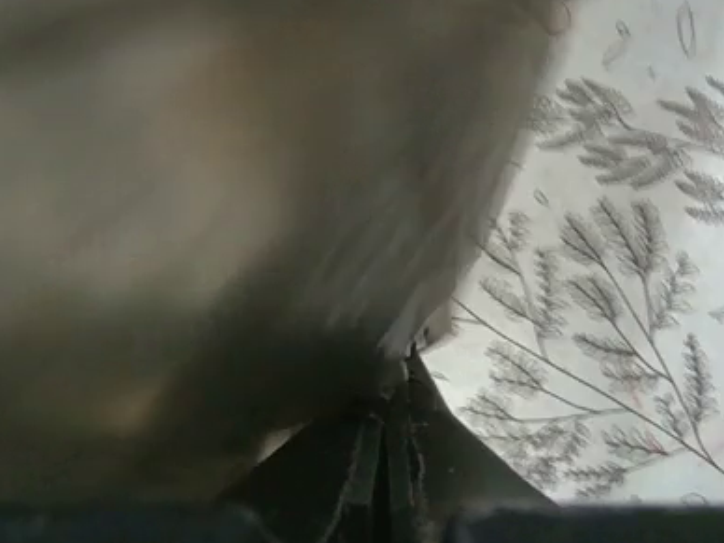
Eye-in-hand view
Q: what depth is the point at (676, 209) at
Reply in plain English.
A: The distance between the lens and the point at (676, 209) is 0.219 m.
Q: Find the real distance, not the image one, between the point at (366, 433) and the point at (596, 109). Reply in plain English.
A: A string stretched from the point at (366, 433) to the point at (596, 109) would measure 0.150 m.
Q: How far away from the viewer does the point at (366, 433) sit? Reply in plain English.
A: Relative to the camera, the point at (366, 433) sits at a depth of 0.100 m.
